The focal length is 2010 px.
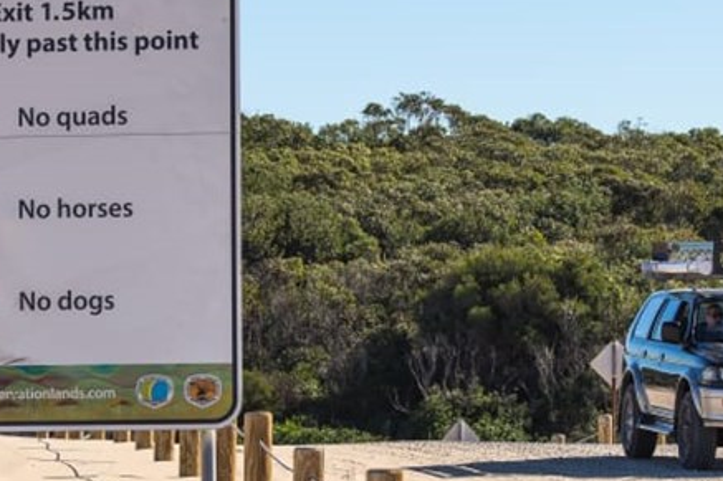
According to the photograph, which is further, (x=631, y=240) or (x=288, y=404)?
(x=631, y=240)

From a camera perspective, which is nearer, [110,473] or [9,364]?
[9,364]

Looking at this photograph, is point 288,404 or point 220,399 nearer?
point 220,399

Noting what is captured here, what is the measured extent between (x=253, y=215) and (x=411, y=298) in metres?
9.25

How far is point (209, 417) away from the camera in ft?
22.2

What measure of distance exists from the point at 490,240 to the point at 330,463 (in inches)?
1488

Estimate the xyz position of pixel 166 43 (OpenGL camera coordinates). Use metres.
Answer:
(-0.66, 0.66, -6.80)

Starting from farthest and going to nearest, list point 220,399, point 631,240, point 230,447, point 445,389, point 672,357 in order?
1. point 631,240
2. point 445,389
3. point 672,357
4. point 230,447
5. point 220,399

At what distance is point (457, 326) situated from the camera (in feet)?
152

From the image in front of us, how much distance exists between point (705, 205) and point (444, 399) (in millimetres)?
23701

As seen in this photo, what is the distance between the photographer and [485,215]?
61.9m

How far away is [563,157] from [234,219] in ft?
240

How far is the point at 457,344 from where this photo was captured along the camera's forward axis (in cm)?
4603

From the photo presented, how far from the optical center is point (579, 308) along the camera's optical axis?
44809 mm

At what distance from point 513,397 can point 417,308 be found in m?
6.62

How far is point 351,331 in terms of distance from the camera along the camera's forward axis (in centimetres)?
4953

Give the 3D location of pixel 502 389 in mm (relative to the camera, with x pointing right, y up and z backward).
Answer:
(3129, -3315, -44613)

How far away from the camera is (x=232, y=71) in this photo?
6720mm

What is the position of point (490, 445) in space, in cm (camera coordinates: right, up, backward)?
(170, -271, -2649)

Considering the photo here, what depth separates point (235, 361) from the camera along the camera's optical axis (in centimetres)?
678

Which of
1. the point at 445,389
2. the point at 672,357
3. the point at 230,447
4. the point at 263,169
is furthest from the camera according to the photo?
the point at 263,169

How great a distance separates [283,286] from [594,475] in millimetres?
33673

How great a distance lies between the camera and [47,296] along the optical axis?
22.6 ft
